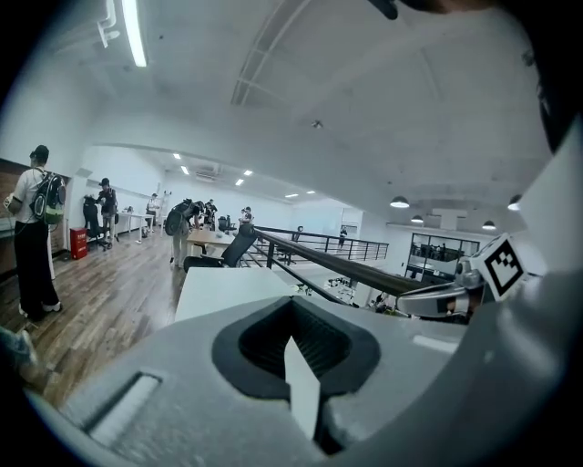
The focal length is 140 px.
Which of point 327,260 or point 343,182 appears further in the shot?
point 343,182

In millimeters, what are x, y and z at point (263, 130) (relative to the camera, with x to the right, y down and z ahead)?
(-582, -2122, 2502)

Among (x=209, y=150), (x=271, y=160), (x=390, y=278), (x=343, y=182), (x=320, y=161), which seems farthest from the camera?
(x=343, y=182)

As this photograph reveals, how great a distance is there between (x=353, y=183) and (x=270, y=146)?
2.83 m

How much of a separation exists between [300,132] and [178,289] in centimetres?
386.4

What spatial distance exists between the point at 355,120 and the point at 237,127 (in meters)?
2.46

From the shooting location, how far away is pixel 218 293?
60.6 centimetres

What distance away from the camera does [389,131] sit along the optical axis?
2306mm

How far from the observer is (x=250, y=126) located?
2.36m

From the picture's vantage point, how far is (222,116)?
6.708 ft

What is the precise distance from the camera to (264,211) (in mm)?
6550

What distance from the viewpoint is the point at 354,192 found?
4.23 m

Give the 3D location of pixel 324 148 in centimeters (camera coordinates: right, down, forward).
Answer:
(85.7, -212.6, 316.0)

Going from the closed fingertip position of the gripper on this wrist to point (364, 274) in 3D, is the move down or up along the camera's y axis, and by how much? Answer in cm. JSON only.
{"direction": "down", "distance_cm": 13.5}

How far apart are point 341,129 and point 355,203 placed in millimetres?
2539

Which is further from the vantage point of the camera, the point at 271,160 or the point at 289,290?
the point at 271,160

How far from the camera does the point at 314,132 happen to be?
2.86m

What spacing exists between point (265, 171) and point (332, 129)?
72.94 inches

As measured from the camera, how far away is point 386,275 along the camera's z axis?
0.47 meters

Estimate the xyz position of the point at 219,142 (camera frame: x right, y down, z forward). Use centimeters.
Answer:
(-134.2, -166.8, 216.1)

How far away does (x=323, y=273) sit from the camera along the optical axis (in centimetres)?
403.1

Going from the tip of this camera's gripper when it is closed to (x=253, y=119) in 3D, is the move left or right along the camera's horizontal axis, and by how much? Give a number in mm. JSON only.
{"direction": "left", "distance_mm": 785}

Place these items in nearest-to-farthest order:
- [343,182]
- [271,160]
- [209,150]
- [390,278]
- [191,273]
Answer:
1. [390,278]
2. [191,273]
3. [209,150]
4. [271,160]
5. [343,182]

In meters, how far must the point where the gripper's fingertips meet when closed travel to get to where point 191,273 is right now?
0.91

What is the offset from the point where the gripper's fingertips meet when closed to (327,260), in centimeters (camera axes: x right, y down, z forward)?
(19.3, 10.9, 63.0)

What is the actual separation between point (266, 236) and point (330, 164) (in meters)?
3.00

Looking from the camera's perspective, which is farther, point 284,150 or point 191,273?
point 284,150
